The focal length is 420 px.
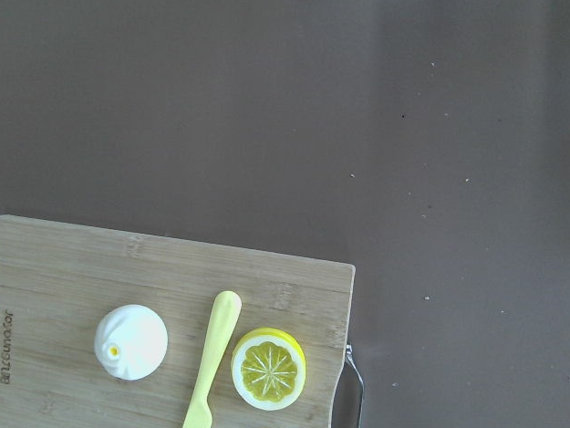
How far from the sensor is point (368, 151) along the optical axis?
334 mm

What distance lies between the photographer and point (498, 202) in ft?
1.043

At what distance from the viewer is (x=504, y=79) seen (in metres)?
0.313

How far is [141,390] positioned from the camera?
0.362 meters

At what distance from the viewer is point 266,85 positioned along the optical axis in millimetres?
347

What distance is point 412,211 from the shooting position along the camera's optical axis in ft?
1.083

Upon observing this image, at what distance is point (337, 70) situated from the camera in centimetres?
33.6

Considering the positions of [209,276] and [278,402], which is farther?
[209,276]

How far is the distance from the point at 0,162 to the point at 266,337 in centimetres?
30.5

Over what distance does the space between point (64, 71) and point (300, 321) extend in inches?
12.07

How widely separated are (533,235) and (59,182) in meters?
0.403

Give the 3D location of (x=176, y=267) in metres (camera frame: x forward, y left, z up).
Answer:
(0.353, 0.091, -0.045)

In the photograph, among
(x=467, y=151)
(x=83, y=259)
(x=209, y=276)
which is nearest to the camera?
(x=467, y=151)

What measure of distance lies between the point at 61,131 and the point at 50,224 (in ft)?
0.282

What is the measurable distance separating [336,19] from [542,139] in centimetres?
18.0

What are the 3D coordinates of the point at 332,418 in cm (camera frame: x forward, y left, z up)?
(34.7, -3.9, -16.8)

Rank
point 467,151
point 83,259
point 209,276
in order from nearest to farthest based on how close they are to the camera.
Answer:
point 467,151, point 209,276, point 83,259

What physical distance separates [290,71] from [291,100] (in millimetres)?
24

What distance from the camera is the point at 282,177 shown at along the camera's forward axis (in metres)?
0.348

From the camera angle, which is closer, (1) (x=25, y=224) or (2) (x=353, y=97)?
(2) (x=353, y=97)

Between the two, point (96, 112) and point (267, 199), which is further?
point (96, 112)

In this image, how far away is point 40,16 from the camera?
0.384 m

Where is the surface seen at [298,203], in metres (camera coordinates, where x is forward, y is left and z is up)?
(0.347, -0.011, 0.009)
